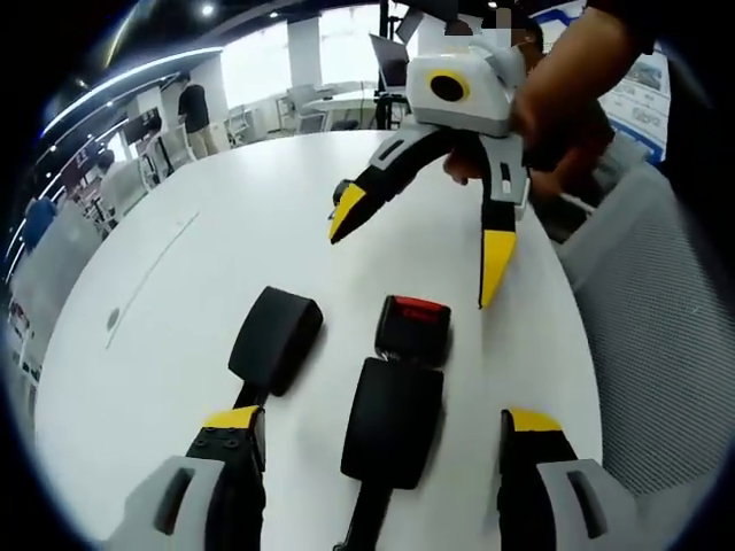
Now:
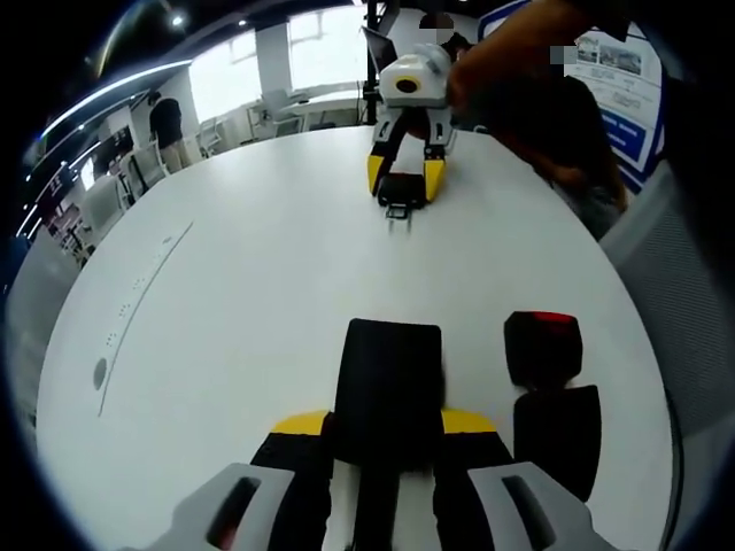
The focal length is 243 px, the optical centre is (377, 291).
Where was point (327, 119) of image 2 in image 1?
[352, 117]
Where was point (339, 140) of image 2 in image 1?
[336, 143]
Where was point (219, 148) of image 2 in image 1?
[246, 135]
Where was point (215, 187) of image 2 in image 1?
[226, 179]
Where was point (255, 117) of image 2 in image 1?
[284, 108]
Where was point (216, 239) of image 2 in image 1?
[218, 222]
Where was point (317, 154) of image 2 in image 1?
[312, 156]
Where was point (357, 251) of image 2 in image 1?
[305, 236]
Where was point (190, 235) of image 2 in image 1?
[200, 218]
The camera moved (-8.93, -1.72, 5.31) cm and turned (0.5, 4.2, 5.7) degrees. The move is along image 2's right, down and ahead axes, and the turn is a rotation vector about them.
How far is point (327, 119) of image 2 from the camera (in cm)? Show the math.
Same point in image 1: (352, 117)
Lens distortion: too large to triangulate
Estimated depth: about 200.9 cm
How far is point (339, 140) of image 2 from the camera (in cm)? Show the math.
Same point in image 1: (336, 143)
Lens distortion: too large to triangulate
Estimated depth: about 43.9 cm
